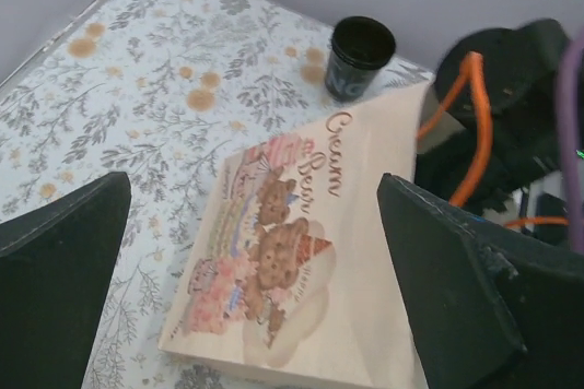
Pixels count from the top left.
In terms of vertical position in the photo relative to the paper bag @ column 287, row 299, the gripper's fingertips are further up.
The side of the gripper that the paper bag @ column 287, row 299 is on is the right.
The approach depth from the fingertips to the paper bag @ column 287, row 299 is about 0.7 inches.
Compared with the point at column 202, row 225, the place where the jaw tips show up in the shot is higher.
